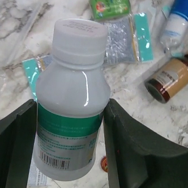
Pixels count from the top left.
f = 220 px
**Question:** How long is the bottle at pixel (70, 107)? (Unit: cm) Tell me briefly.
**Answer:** About 10.1 centimetres.

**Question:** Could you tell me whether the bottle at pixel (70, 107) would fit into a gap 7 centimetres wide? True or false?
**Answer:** True.

